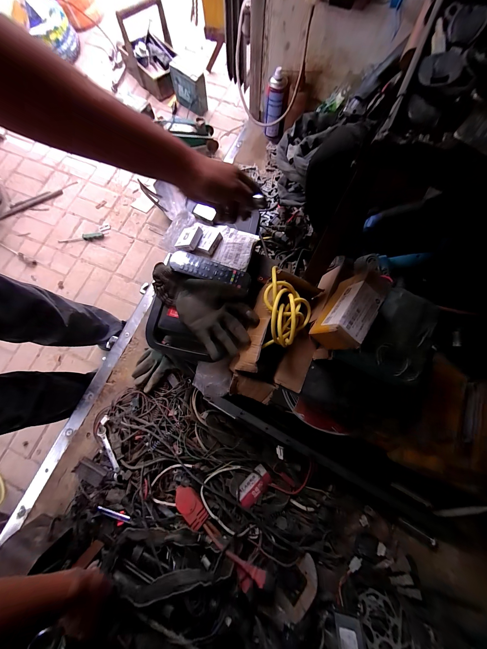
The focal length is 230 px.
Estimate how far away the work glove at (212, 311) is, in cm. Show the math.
Opposite edges: (158, 262), (237, 353)
Actual size across the view ≈ 22.2 cm
Size in the image = √((237 − 158)² + (353 − 262)²) = 121 px
Depth = focal length × actual size ÷ size in the image = 230 × 22.2 ÷ 121 = 42.2 cm
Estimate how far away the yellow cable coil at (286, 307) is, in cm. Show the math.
Opposite edges: (275, 266), (275, 344)
Actual size across the view ≈ 13.0 cm
Size in the image = 344 − 266 = 78 px
Depth = focal length × actual size ÷ size in the image = 230 × 13.0 ÷ 78 = 38.3 cm
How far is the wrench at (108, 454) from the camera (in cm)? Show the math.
Opposite edges: (99, 426), (117, 476)
Actual size across the view ≈ 14.2 cm
Size in the image = √((117 − 99)² + (476 − 426)²) = 53 px
Depth = focal length × actual size ÷ size in the image = 230 × 14.2 ÷ 53 = 61.6 cm
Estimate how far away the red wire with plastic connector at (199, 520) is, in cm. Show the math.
Opposite edges: (177, 487), (261, 589)
Actual size across the view ≈ 28.6 cm
Size in the image = √((261 − 177)² + (589 − 487)²) = 132 px
Depth = focal length × actual size ÷ size in the image = 230 × 28.6 ÷ 132 = 49.8 cm
